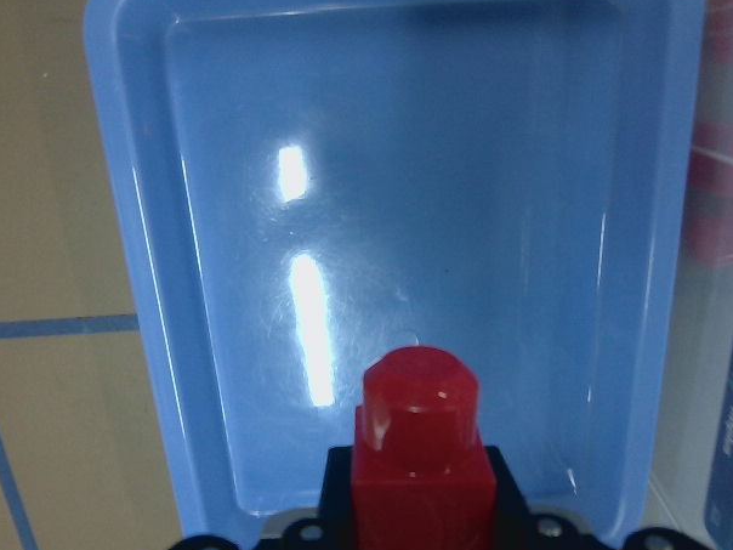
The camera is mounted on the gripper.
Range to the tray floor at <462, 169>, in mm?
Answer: The camera is 256 mm from the tray floor at <462, 169>.
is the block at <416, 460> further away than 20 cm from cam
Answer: no
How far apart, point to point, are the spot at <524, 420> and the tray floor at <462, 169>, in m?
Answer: 0.139 m
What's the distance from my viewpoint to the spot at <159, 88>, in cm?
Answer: That's 24.0 cm.
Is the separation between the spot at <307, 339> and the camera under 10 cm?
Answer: no
